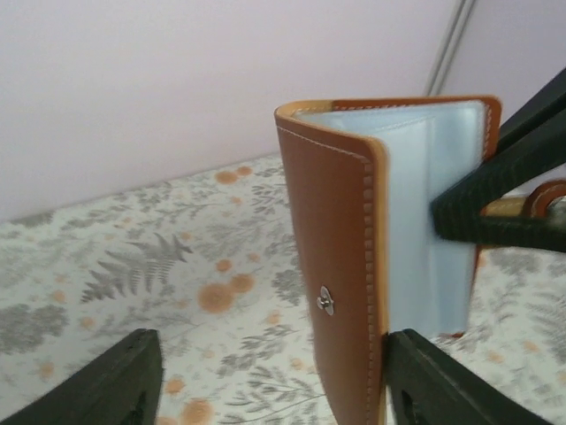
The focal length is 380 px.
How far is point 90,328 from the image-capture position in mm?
431

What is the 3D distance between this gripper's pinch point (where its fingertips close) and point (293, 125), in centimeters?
6.2

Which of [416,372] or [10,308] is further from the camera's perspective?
[10,308]

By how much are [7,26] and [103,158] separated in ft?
0.680

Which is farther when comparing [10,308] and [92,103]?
[92,103]

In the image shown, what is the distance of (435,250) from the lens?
0.150 m

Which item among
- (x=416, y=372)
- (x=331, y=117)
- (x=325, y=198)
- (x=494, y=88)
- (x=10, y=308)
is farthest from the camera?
(x=494, y=88)

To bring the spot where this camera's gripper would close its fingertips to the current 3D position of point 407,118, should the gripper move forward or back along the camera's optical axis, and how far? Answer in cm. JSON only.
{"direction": "forward", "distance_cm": 3.7}

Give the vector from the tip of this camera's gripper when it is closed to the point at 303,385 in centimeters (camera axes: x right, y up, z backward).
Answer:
(2.4, -15.2, -31.7)

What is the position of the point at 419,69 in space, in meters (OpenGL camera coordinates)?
(0.307, 0.321, -0.868)

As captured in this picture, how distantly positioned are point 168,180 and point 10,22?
314 mm

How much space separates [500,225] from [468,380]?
0.089 metres

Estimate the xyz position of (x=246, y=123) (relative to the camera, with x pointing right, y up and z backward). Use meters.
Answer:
(-0.067, 0.160, -0.688)

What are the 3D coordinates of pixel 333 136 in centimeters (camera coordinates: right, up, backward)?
(1.2, 1.8, -9.1)

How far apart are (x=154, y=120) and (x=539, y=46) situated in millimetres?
722

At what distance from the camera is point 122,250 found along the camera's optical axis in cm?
52.7

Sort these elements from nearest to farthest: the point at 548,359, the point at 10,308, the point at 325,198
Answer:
the point at 325,198 → the point at 10,308 → the point at 548,359

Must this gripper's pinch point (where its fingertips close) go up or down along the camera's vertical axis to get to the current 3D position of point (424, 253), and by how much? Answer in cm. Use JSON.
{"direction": "up", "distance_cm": 1.8}

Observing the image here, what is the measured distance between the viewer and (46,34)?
1.438ft

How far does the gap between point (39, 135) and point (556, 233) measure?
572mm

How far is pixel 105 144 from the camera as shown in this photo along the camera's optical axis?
22.14 inches

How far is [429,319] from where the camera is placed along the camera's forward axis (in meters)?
0.158

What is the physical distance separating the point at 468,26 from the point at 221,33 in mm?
572

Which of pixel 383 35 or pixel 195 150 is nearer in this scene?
pixel 195 150

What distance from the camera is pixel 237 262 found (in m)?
0.536

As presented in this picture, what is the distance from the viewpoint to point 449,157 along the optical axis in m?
0.138

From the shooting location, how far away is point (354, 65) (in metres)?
0.751
